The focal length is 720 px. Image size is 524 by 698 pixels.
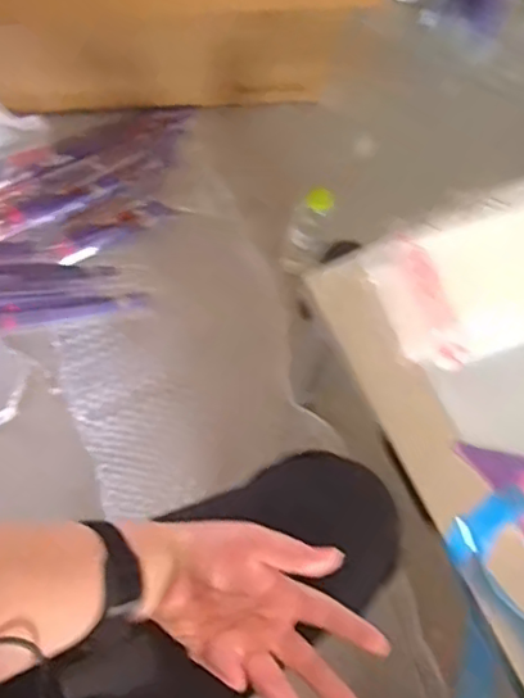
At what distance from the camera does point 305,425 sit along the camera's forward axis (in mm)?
1121

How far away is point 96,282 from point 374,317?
16.94 inches

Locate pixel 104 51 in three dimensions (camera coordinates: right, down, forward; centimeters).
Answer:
(-25.2, -47.8, 110.4)

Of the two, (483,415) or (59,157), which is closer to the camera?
(483,415)

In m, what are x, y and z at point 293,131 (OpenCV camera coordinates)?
(0.054, -0.378, 1.232)

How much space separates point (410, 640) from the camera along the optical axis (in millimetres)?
1008

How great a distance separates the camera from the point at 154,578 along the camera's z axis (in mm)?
485

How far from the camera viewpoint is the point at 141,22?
1.08 m

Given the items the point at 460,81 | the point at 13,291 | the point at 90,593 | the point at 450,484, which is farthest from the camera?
the point at 460,81

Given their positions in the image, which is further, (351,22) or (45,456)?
(351,22)

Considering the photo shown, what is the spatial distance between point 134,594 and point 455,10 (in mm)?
1161

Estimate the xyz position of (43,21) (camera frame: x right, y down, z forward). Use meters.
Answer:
(-0.326, -0.490, 1.012)

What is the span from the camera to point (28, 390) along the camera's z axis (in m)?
1.07

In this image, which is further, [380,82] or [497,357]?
[380,82]

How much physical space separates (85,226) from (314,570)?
30.96 inches

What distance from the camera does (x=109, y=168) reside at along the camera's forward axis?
1.17m

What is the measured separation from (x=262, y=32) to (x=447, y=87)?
0.39 metres

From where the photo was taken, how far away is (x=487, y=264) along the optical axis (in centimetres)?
69.2

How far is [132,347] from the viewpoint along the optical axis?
110.0cm

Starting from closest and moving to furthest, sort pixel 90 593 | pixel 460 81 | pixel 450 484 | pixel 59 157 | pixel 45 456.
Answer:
1. pixel 90 593
2. pixel 450 484
3. pixel 45 456
4. pixel 59 157
5. pixel 460 81

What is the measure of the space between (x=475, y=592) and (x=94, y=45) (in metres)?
0.93

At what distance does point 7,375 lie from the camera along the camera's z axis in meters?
1.08

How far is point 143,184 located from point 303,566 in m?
0.83
